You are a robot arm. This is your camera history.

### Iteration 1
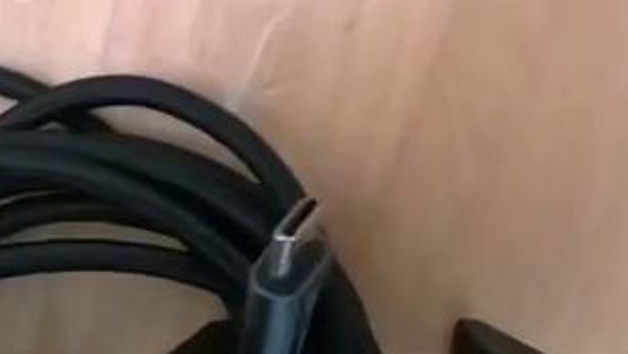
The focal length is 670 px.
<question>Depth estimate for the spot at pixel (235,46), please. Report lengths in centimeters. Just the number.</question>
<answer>9.1</answer>
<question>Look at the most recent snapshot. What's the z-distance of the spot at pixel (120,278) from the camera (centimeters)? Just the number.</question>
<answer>9.5</answer>

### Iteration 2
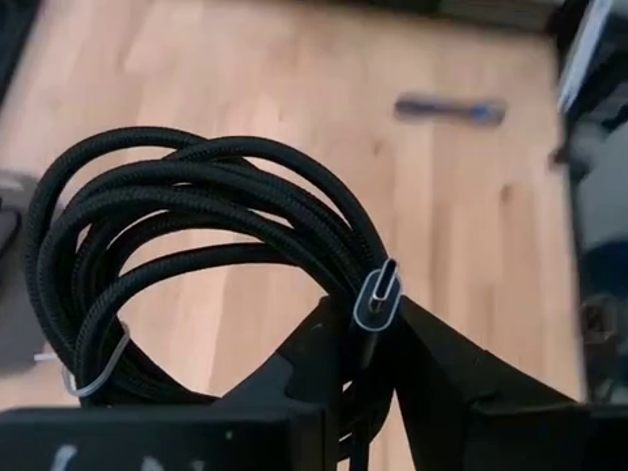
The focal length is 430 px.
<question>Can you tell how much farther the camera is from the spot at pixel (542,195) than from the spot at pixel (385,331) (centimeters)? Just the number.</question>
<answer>45.4</answer>
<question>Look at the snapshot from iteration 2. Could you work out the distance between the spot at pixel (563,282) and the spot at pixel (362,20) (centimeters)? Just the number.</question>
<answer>45.0</answer>
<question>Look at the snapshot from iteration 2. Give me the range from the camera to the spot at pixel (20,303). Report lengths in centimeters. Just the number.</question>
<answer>44.7</answer>
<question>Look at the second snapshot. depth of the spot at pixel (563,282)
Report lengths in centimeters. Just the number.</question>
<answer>51.0</answer>
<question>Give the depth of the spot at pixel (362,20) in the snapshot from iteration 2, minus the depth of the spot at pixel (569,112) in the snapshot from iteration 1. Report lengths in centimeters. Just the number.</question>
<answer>51.4</answer>
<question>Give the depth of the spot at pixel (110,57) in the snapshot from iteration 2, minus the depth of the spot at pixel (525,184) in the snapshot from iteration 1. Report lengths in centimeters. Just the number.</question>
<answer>46.4</answer>
